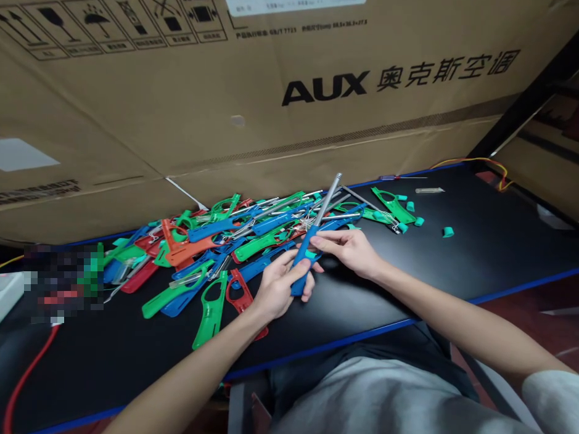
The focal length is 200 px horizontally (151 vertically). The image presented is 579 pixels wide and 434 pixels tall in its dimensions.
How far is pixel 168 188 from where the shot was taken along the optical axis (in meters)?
0.420

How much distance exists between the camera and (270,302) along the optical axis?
27.3 centimetres

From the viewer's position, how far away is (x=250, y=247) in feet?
1.346

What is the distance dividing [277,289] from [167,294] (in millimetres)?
222

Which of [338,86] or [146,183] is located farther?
[146,183]

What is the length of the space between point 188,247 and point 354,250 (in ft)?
1.020

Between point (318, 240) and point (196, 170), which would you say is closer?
point (318, 240)

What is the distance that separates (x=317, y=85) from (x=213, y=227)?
1.156ft

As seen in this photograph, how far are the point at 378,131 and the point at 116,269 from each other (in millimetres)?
626

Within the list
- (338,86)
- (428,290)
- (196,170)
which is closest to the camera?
(428,290)

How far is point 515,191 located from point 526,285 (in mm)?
315

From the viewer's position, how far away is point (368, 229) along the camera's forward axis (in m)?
0.409

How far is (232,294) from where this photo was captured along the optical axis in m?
0.374

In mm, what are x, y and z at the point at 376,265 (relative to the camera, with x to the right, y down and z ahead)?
(124, 91, 262)

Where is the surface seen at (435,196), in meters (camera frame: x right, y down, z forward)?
(0.352, -0.065, 0.429)

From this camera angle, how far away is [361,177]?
0.490 m

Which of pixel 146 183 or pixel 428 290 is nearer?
pixel 428 290

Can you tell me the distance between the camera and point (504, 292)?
0.911ft

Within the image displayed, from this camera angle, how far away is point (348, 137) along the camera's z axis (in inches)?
14.46

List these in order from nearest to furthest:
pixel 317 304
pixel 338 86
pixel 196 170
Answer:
pixel 338 86, pixel 317 304, pixel 196 170

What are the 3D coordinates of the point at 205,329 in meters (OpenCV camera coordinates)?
(-0.133, 0.240, 0.338)

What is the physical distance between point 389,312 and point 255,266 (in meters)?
0.259

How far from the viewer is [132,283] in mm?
427
